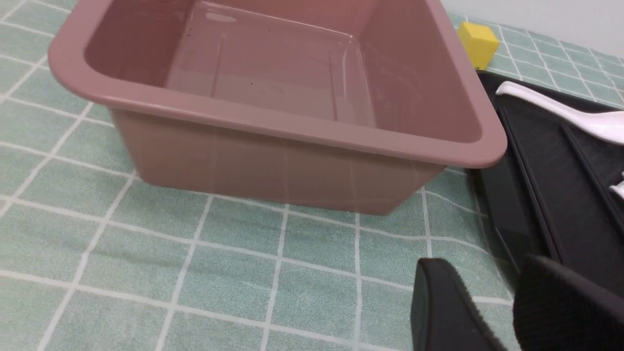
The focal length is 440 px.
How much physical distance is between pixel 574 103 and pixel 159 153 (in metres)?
0.416

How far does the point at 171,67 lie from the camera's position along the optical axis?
0.342 meters

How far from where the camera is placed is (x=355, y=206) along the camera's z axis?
27.5 centimetres

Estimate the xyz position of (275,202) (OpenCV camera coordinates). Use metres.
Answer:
(-0.024, 0.013, 0.274)

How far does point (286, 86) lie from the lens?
0.364 meters

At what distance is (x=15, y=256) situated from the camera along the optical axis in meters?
0.211

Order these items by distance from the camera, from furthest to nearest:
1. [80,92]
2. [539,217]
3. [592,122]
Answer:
[592,122] > [539,217] > [80,92]

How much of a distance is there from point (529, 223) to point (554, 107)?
0.572 feet

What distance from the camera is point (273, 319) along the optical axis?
222 mm

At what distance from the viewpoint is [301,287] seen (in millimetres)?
238

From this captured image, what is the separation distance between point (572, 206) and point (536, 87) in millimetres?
162

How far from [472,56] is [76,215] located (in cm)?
39.9

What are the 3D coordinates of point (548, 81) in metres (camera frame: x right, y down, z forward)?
(0.266, -0.113, 0.502)

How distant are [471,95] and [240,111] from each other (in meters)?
0.140

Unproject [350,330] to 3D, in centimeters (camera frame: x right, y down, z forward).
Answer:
(1.9, 7.7, 22.9)

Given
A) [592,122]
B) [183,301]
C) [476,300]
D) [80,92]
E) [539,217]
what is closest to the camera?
[80,92]

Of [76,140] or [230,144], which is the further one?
[76,140]

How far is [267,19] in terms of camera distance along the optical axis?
17.06 inches

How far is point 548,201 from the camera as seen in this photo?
0.338m

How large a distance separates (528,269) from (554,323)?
0.015 meters

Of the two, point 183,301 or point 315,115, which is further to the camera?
point 315,115

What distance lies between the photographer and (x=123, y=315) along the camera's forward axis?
205mm
